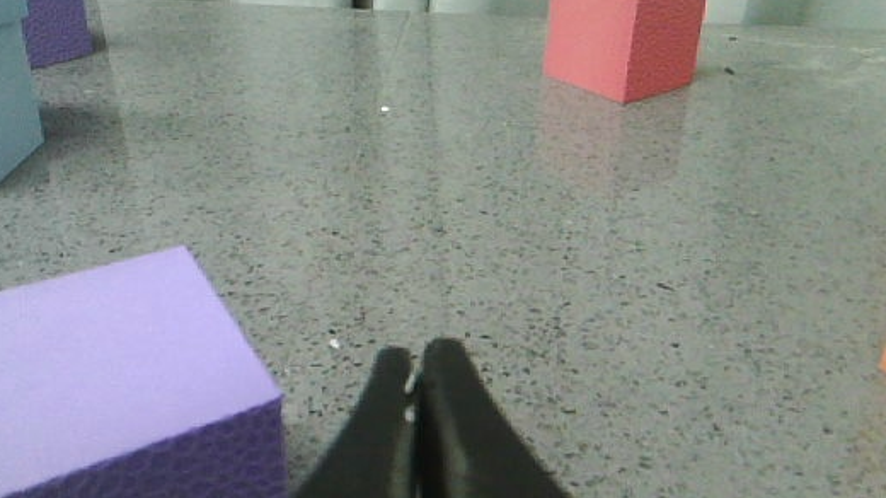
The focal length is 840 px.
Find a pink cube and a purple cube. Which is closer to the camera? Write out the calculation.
Pink cube: at (626, 19), depth ≈ 44.0 cm
Purple cube: at (55, 26), depth ≈ 48.7 cm
Depths: 44.0 < 48.7
Closer: pink cube
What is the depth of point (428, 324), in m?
0.27
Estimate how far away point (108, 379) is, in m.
0.15
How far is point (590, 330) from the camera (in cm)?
27.0
